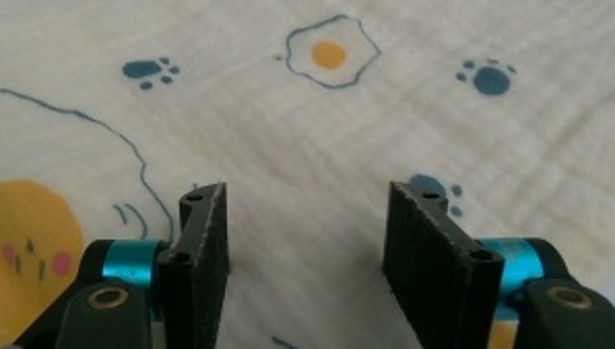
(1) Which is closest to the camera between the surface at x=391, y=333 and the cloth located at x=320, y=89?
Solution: The surface at x=391, y=333
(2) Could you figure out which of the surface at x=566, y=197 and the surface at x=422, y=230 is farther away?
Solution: The surface at x=566, y=197
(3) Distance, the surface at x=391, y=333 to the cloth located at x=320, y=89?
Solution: Approx. 70 mm
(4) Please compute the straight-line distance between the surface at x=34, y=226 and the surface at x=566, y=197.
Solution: Approx. 135 mm
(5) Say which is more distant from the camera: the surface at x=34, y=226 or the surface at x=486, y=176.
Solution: The surface at x=486, y=176
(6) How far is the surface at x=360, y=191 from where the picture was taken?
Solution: Approx. 118 mm
